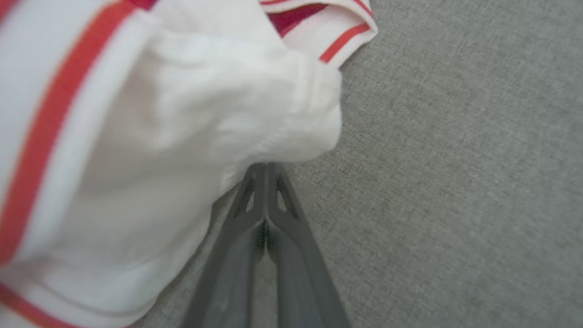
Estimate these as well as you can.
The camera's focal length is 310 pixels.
(1) I'd like the distance from the camera to pixel (397, 205).
Solution: 10.4 cm.
(2) I'd like the distance from the camera to pixel (478, 314).
Solution: 9.5 cm.
(3) I'd like the distance from the camera to pixel (539, 140).
Solution: 10.6 cm.
(4) I'd like the distance from the camera to pixel (582, 64).
Solution: 11.3 cm.
(5) I'd like the distance from the camera to pixel (381, 46).
Solution: 12.0 cm.
(6) I'd like the distance from the camera to pixel (484, 164).
Solution: 10.5 cm.
(7) What distance is pixel (436, 218) from the camera at?
Solution: 10.2 cm.
(8) Q: distance between pixel (478, 314) and pixel (539, 140)?
Solution: 6.1 cm.
